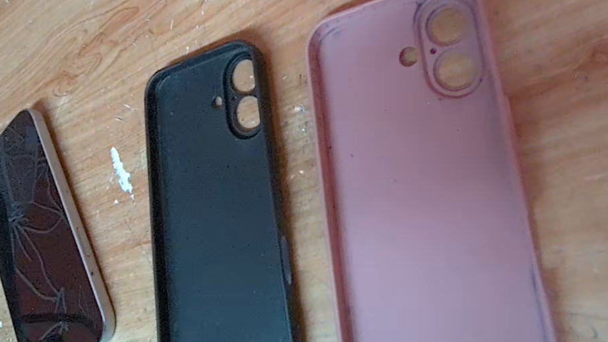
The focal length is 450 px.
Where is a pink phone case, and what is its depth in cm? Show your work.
Pixel: (439, 287)
Edge pixels: (329, 234), (525, 195)
Size in the image = √((525 − 329)² + (234 − 195)²) = 200 px
Real size ≈ 7.5 cm
Depth = focal length × real size ÷ size in the image = 450 × 7.5 ÷ 200 = 16.9 cm
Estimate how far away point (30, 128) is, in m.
0.286
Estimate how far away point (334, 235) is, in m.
0.189
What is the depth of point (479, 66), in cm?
17.3
